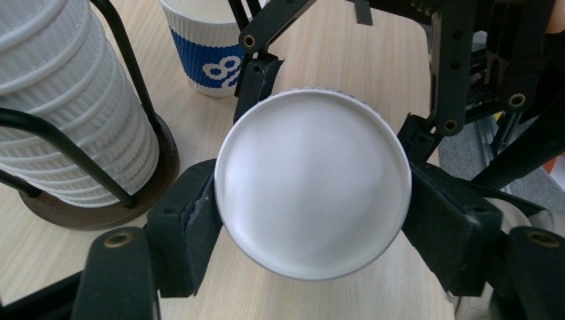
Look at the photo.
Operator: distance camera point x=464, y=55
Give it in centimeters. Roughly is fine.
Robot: 10
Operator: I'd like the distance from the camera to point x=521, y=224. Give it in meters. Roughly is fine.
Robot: 0.35
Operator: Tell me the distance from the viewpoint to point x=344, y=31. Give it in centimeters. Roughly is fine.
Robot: 35
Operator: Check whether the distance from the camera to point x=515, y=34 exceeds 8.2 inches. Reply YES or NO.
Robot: NO
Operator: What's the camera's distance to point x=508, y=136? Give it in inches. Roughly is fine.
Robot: 44
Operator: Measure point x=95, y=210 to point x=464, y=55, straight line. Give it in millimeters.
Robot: 229
